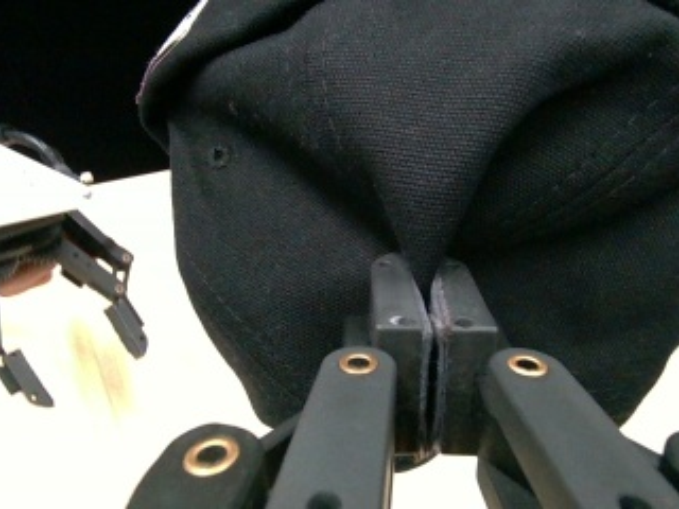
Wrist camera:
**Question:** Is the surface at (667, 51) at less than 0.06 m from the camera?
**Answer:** No.

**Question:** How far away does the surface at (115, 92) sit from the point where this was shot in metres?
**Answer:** 1.173 m.

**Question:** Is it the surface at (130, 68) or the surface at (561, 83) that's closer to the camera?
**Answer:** The surface at (561, 83).

